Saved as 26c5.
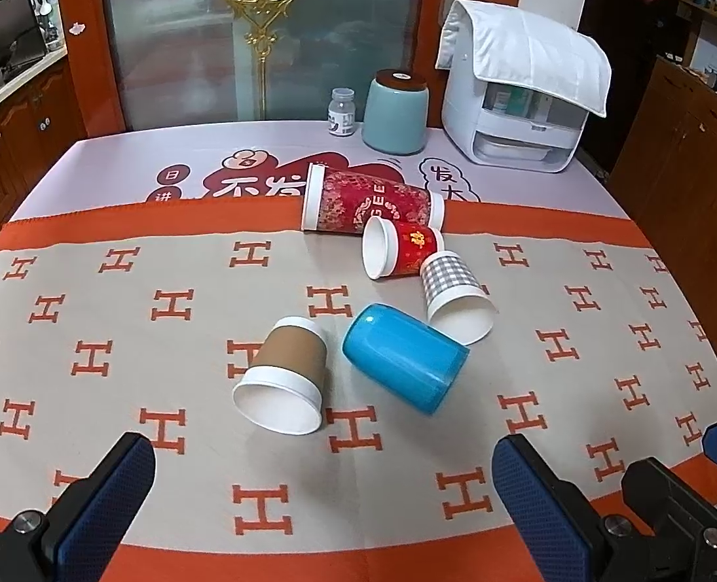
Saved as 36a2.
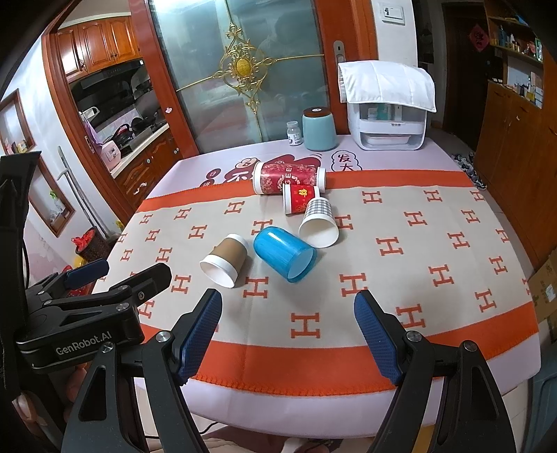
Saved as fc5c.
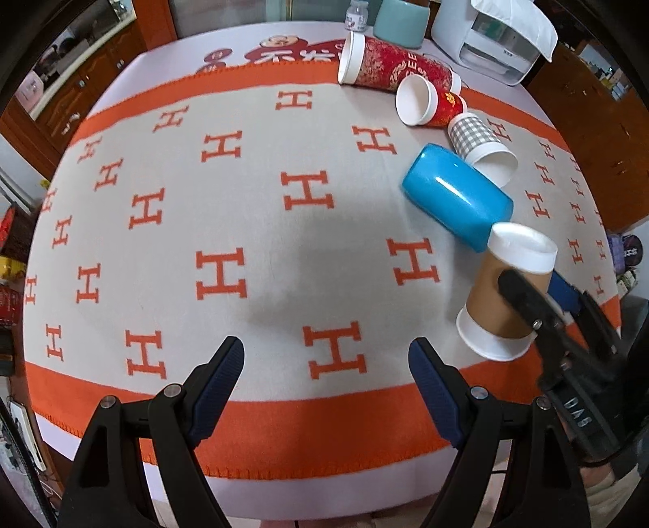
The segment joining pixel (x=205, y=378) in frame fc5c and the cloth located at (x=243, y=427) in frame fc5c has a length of 13 centimeters.
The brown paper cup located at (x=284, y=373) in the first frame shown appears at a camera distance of 31 centimeters.
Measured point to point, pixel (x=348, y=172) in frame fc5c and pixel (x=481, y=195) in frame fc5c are 14 centimeters apart.
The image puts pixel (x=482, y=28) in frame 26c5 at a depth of 52 centimeters.
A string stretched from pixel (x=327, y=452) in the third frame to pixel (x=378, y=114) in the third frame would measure 38 centimeters.
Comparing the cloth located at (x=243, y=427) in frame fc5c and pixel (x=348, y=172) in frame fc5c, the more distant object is pixel (x=348, y=172) in frame fc5c.
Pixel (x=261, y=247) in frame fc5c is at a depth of 22 centimeters.
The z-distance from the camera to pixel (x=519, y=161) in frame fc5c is 29 centimeters.
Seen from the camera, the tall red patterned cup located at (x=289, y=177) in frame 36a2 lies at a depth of 50 centimeters.
